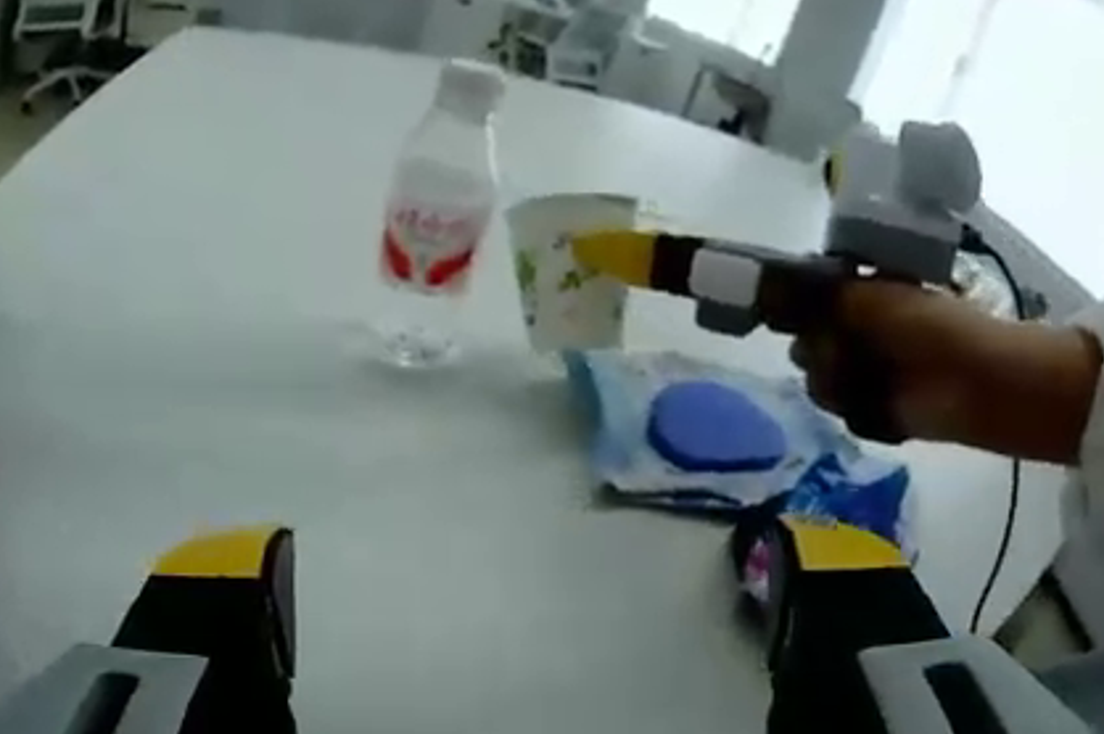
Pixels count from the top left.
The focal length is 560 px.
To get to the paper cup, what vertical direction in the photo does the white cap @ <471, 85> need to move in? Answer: Down
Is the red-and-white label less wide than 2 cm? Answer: No
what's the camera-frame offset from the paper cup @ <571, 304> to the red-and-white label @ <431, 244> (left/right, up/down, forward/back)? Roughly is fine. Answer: Left by 7 cm, then up by 3 cm, then back by 2 cm
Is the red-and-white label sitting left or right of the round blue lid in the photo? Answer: Left
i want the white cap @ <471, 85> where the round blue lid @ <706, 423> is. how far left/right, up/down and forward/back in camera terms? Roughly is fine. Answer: Right by 15 cm, then down by 18 cm, then forward by 10 cm
